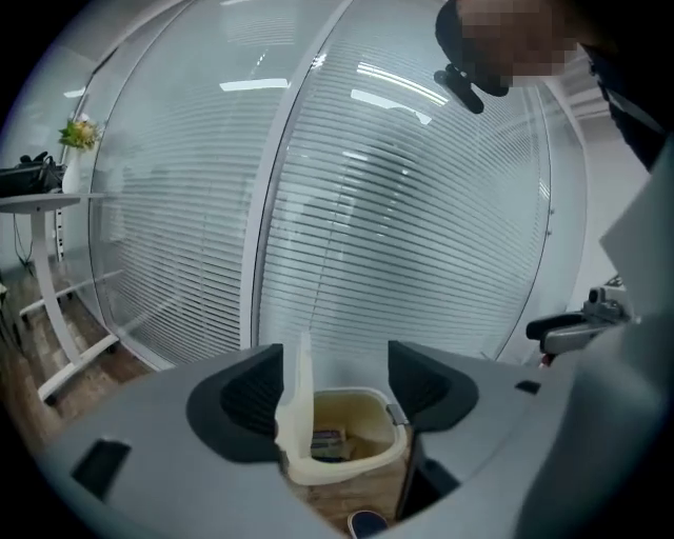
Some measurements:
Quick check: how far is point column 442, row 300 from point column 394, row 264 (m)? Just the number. 0.206
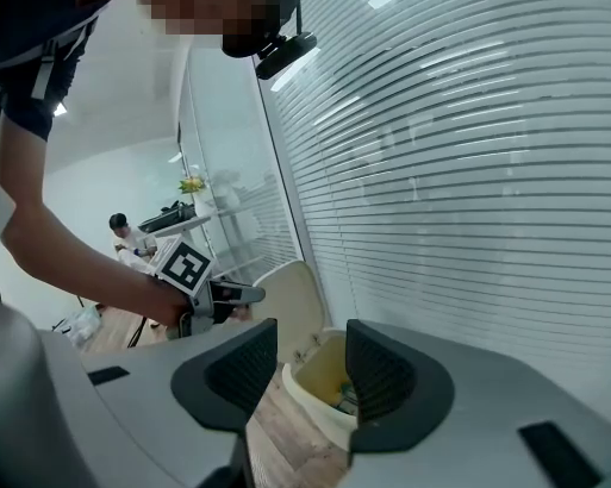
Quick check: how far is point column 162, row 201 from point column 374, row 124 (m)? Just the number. 2.854
